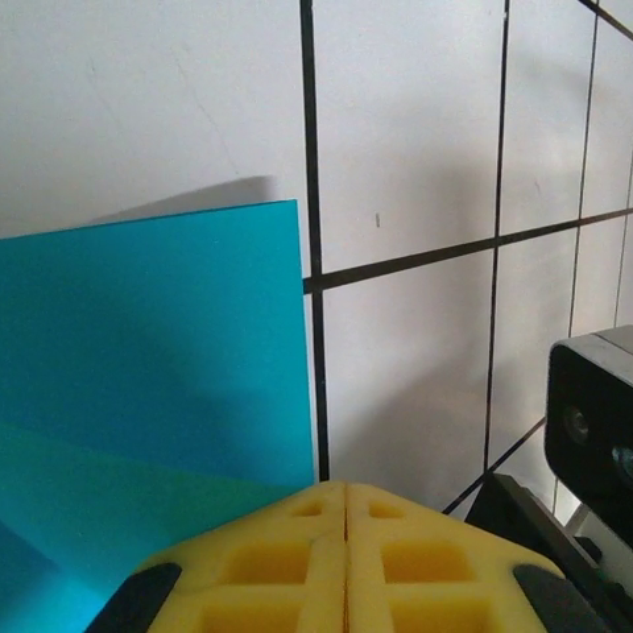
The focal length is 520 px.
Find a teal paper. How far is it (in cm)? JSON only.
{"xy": [114, 376], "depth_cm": 8.4}
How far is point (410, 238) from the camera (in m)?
0.155
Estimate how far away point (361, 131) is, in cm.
13.1
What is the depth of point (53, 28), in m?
0.076
